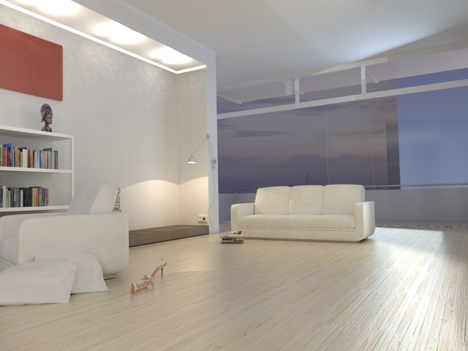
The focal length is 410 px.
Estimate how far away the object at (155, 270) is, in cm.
361.2
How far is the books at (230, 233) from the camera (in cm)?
618.1
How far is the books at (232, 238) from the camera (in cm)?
617.1
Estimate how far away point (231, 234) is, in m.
6.160
